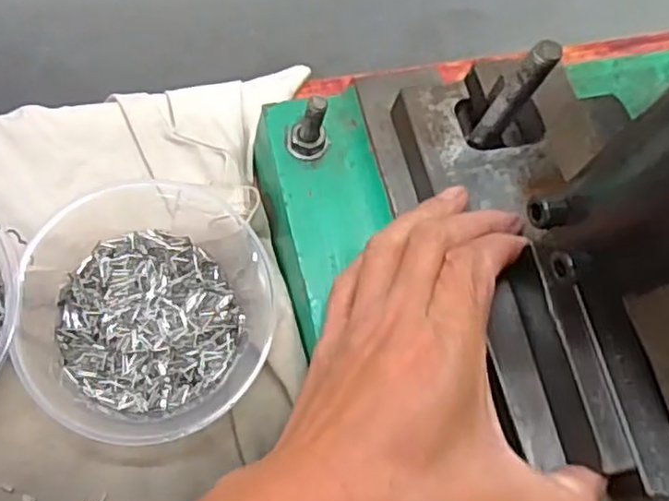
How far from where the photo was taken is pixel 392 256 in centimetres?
27.4

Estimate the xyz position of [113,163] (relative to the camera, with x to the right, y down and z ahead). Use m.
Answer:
(-0.131, -0.051, 0.374)

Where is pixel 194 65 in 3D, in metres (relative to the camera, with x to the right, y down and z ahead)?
(-0.134, -0.173, 0.611)

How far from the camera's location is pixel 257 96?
41.0cm

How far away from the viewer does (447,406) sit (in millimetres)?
233

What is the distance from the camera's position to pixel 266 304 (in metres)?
0.317

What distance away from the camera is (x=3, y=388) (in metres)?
0.309

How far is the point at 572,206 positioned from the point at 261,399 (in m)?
0.156

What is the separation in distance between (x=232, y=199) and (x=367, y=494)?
0.566 feet

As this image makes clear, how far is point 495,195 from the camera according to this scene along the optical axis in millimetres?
316

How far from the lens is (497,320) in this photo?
29.3 centimetres

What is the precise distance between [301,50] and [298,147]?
31.4 cm

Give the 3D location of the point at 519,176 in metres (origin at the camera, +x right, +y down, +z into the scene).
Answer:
(0.078, -0.033, 0.321)

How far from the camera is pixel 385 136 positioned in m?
0.340

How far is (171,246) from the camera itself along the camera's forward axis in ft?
1.089
